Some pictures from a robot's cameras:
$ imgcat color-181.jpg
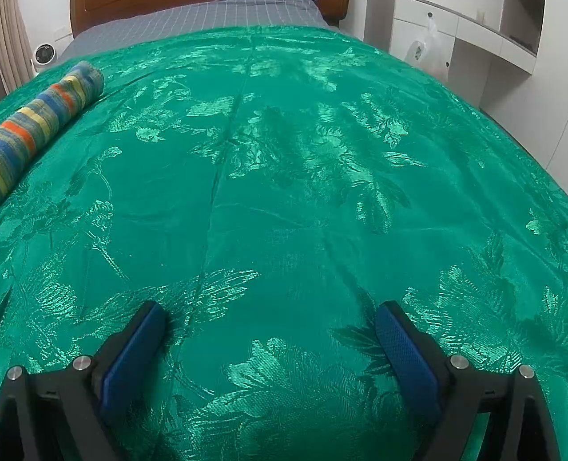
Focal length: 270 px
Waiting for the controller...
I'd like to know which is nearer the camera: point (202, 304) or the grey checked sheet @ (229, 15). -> I'd say point (202, 304).
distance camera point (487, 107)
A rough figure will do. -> About 165 centimetres from the camera.
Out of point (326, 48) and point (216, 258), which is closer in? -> Point (216, 258) sits closer.
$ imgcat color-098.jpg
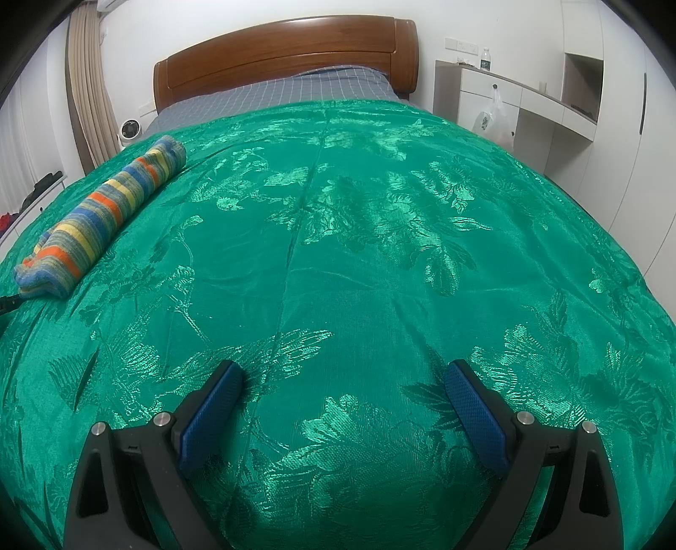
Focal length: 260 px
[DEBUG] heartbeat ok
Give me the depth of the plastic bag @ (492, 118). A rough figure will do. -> It's about 101 centimetres away.
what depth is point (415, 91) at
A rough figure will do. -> Maybe 134 centimetres.
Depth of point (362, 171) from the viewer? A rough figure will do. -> Looks like 24 centimetres.
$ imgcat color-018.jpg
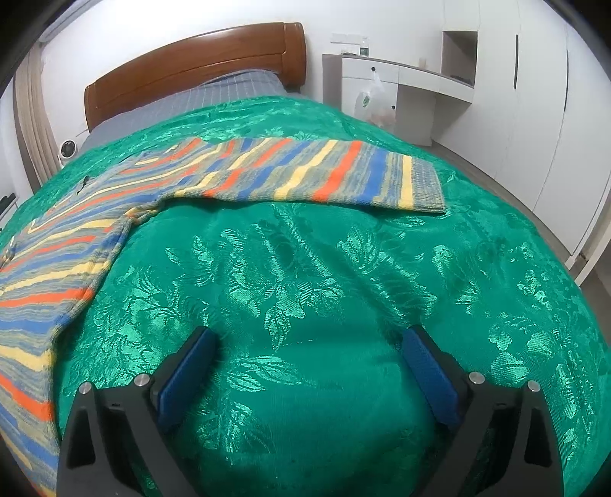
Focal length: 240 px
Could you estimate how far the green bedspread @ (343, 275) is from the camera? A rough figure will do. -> Looks like 12 centimetres.
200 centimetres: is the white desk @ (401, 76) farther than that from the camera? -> no
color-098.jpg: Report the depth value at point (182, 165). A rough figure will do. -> Somewhere near 28 centimetres.
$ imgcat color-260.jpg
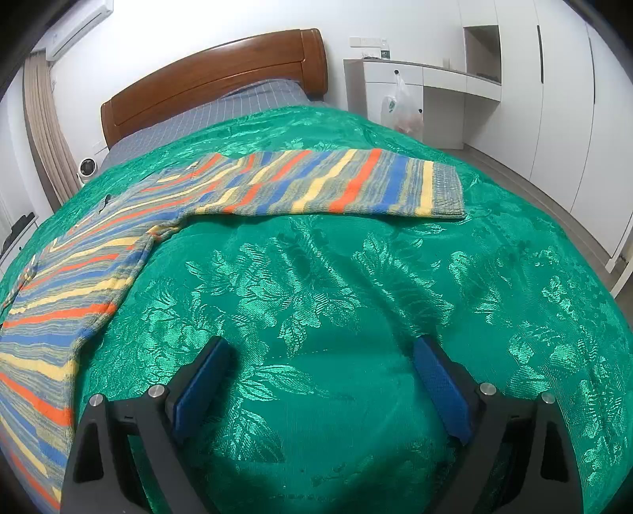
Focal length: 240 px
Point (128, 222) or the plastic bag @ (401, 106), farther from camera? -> The more distant is the plastic bag @ (401, 106).
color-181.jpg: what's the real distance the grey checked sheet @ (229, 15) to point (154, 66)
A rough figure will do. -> About 91 centimetres.
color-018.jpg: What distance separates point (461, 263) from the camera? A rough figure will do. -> The camera is 11 centimetres from point (461, 263).
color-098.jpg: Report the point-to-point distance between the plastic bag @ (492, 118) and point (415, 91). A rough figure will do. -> About 63 centimetres, straight-line.
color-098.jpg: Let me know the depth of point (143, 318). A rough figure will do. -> 12 centimetres from the camera.
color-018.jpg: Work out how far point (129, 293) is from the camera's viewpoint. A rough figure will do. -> 11 centimetres from the camera.
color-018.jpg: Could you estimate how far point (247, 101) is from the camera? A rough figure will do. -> The depth is 68 centimetres.
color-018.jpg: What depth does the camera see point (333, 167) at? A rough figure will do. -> Estimated at 19 centimetres.
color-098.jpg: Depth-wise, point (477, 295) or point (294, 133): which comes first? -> Point (477, 295) is nearer.
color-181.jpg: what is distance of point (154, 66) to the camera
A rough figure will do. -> 38 centimetres from the camera.
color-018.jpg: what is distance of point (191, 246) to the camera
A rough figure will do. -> The depth is 14 centimetres.
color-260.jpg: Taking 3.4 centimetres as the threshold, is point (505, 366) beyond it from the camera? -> yes
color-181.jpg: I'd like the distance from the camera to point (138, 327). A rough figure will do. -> Maybe 8 centimetres.
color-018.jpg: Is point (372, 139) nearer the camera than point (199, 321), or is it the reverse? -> Looks like point (199, 321).
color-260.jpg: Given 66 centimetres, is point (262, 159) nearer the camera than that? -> yes
